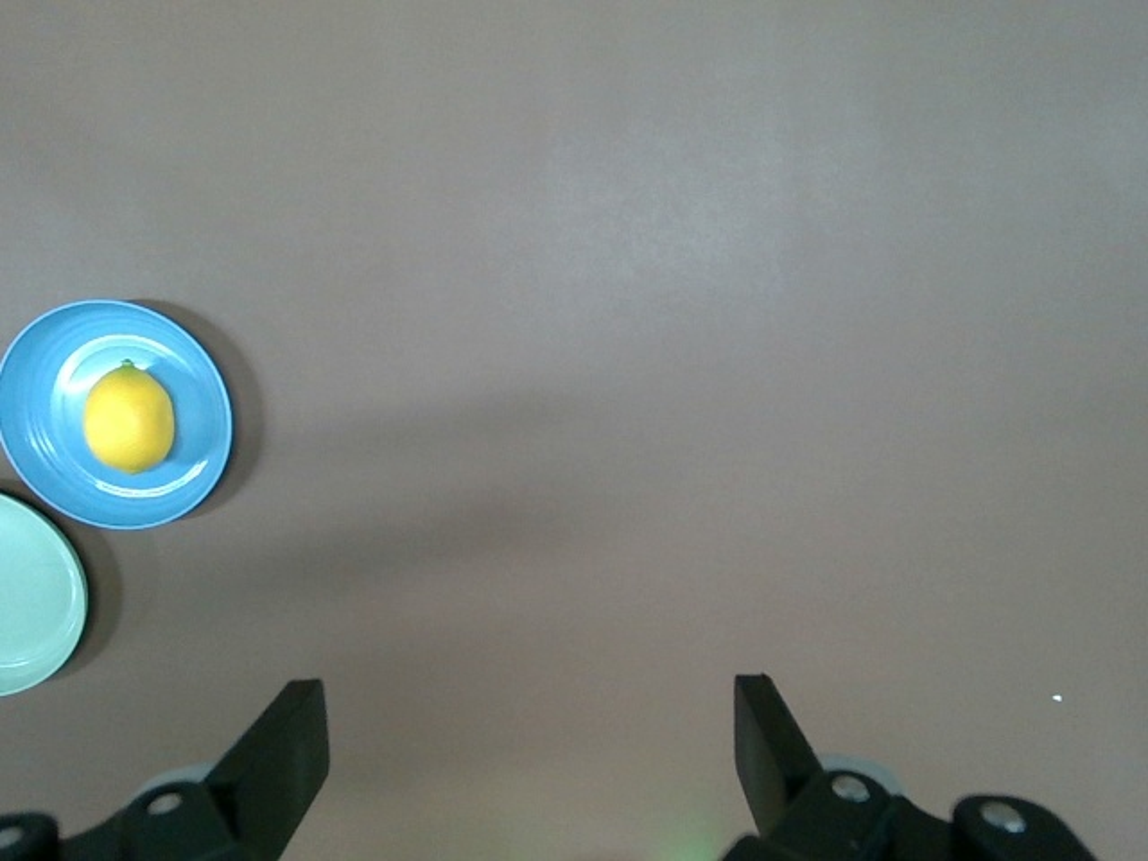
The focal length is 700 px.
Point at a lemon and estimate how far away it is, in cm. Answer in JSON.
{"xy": [130, 417], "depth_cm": 55.1}
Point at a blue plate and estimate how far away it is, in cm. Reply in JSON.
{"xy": [54, 363], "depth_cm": 58.8}
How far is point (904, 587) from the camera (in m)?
0.647
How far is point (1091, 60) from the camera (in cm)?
56.3
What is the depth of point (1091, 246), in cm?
59.1
